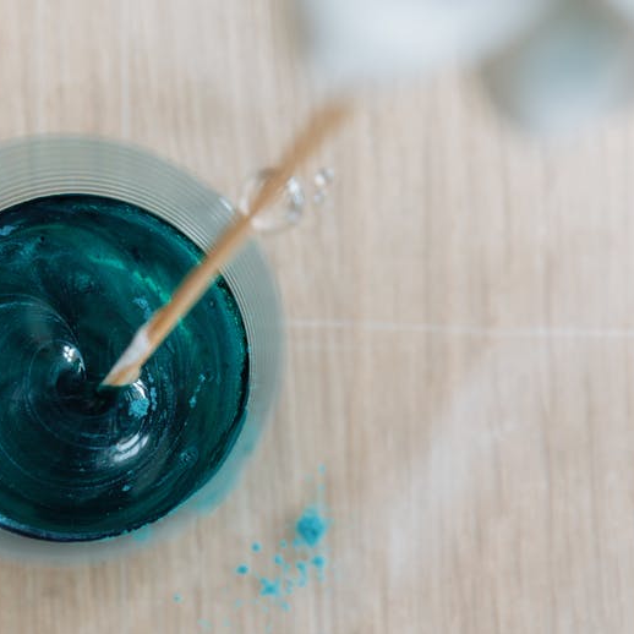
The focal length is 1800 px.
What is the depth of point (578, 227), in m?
0.348
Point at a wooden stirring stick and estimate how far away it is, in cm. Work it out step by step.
Pixel: (224, 249)
Opposite edges: (113, 384), (342, 102)
Size in pixels = √((342 - 113)² + (384 - 102)²) = 363 px
Real size ≈ 5.5 cm
Distance from the camera = focal length × real size / size in pixels = 1800 × 5.5 / 363 = 27.3 cm
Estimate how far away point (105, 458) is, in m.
0.339
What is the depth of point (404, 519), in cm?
34.4
